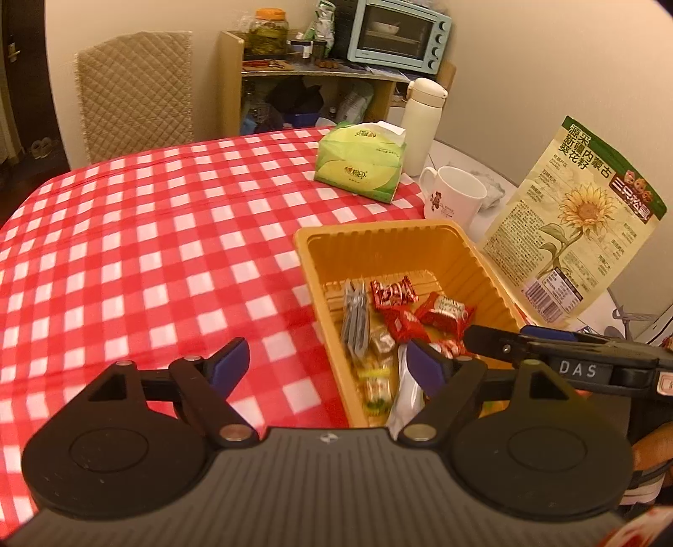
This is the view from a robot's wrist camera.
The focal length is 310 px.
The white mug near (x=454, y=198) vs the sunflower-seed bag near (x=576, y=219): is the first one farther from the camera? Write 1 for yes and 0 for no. 1
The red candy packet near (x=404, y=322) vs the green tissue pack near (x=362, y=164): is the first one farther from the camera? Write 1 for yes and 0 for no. 0
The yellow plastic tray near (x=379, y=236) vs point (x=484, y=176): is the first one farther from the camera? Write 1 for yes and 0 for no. 0
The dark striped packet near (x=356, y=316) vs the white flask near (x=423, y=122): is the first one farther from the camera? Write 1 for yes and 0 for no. 0
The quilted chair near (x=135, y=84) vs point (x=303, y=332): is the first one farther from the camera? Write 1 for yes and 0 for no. 1
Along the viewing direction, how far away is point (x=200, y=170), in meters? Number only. 0.487
